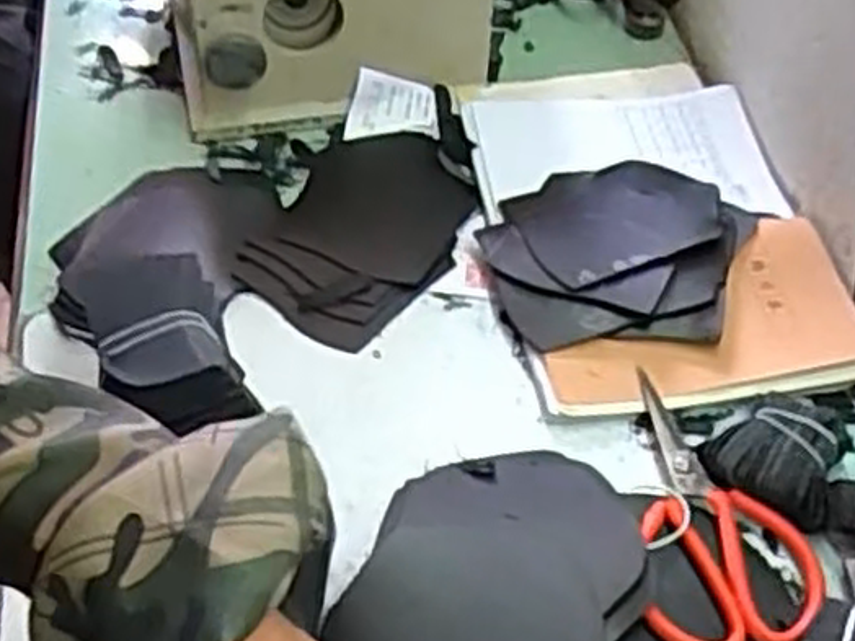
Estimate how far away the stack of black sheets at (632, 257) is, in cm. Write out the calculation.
Edge pixels: (476, 234), (753, 232)
Real size ≈ 18.7 cm
Size in pixels = √((753 - 476)² + (234 - 232)²) = 277 px
Focal length ≈ 1140 px
Depth = focal length × real size / size in pixels = 1140 × 18.7 / 277 = 77.0 cm
